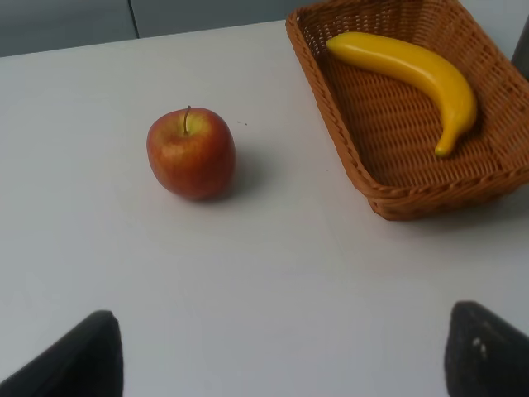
Exceeds 10 centimetres in width: the red apple located at (191, 152)? Yes or no?
no

Between the red apple located at (191, 152) and the yellow banana located at (413, 69), which is at greater depth?
the yellow banana

Based on this photo, what's the distance between the yellow banana located at (413, 69) and the woven wicker basket located at (397, 199)? A rough figure will do. Spell it out.
nineteen centimetres

